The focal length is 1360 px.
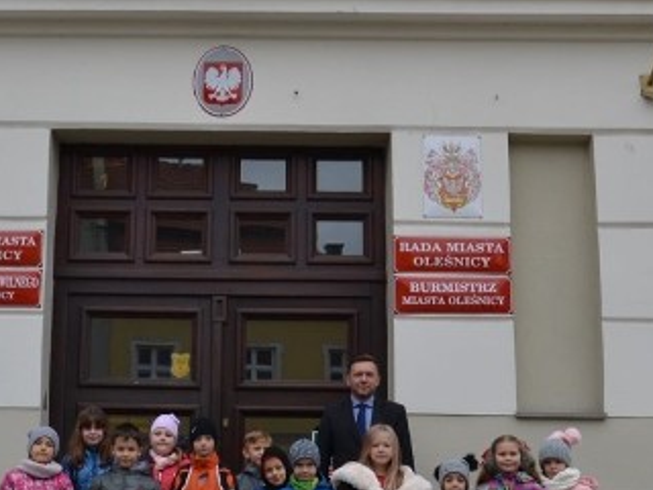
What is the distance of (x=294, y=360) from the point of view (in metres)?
9.56

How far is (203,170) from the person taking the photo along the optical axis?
9806 mm

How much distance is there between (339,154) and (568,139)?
5.25ft

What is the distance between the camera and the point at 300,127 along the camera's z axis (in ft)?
31.2

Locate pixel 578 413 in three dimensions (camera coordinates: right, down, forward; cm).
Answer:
(166, 112, 921)

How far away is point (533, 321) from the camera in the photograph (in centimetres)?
941

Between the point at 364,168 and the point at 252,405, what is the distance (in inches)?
74.2

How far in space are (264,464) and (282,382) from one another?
5.94 feet

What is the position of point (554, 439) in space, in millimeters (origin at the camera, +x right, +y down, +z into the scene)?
(1304, 1124, 7994)

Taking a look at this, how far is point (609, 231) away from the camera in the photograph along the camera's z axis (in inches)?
371

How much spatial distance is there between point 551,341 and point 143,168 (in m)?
3.11

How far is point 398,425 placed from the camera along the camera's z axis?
27.4 ft

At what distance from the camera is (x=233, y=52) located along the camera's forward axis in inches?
376

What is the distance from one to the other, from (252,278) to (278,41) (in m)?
1.68

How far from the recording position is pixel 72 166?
9.71 meters

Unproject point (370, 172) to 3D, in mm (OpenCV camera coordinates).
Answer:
(309, -522, 9831)

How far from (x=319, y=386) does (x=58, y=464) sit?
2336mm

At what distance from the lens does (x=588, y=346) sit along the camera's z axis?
9397 mm
